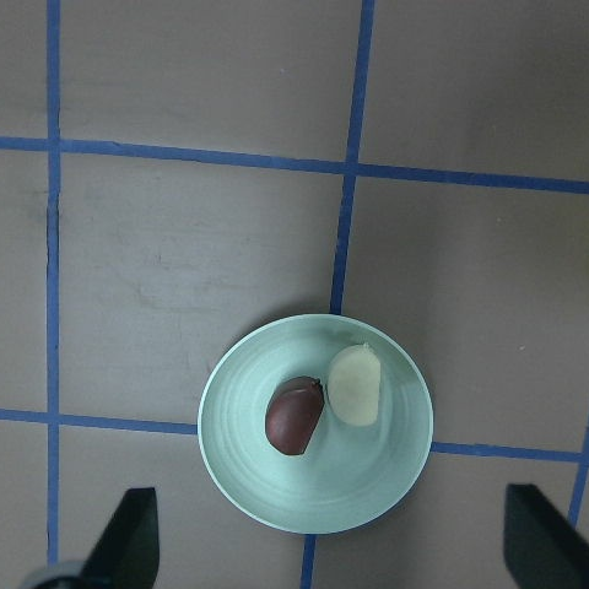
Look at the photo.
<question>Give me the width of the plate @ (355, 471), please. (in inches)</question>
<answer>7.9 inches</answer>
<question>What is the distance between the camera and the plate @ (355, 471) in inches?</question>
<answer>20.6 inches</answer>
